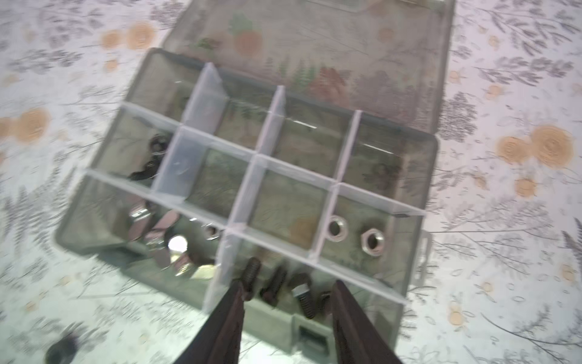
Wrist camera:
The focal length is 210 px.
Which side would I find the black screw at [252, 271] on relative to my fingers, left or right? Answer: left
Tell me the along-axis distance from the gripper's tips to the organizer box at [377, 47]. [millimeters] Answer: roughly 232 millimetres
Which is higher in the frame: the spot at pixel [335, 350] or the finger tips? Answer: the finger tips
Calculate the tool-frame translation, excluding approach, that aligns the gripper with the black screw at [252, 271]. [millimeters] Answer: 32 millimetres to the left / 75 millimetres down
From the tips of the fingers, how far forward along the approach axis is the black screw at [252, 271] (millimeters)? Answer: roughly 75 millimetres
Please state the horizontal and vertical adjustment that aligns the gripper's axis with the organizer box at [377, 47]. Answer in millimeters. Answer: 115 millimetres to the right / 108 millimetres up
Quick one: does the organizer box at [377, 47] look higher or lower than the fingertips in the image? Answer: higher
